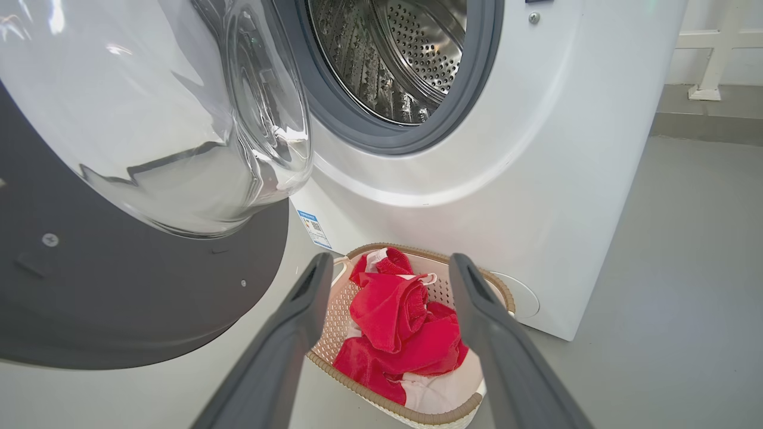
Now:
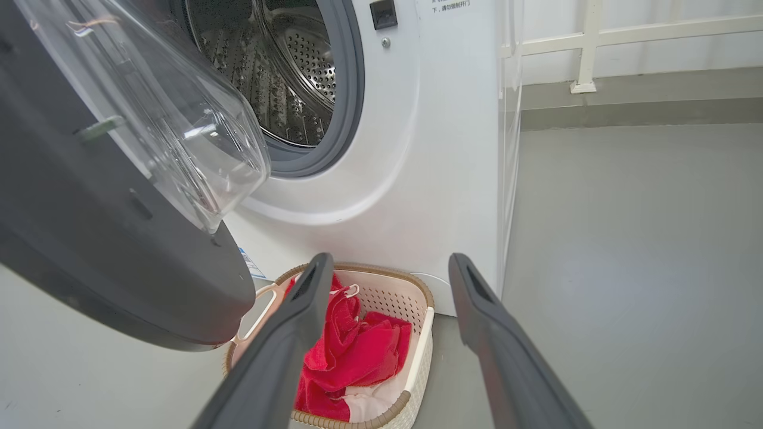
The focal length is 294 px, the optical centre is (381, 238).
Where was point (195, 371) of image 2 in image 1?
[258, 324]
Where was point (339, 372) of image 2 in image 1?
[402, 356]
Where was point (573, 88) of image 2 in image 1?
[692, 93]
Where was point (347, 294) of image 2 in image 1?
[422, 282]
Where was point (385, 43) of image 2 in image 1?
[533, 18]
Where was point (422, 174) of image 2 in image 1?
[537, 168]
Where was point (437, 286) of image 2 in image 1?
[519, 291]
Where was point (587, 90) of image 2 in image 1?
[709, 97]
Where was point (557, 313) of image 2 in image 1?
[642, 343]
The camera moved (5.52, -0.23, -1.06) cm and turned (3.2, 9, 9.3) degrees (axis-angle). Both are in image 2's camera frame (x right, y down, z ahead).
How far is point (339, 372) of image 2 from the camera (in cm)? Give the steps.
Match in image 1: (402, 356)
Lens distortion: small
Corrected for the turn = (402, 356) rotated by (-3.2, -9, -9.3) degrees = (376, 374)
Parallax in x = 376 − 339 = 37 px
Pixels from centre = 376 − 381 = -5 px
Depth = (focal length × move right − pixels from centre × move ahead) ÷ parallax = (294 × 5.52 − (-5) × (-1.06)) ÷ 37 = (1622.88 − 5.3) ÷ 37 = 1617.58 ÷ 37 = 43.7 cm
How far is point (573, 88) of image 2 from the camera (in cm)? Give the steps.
Match in image 1: (692, 93)
Lens distortion: too large to triangulate
Estimated depth ≈ 101.7 cm
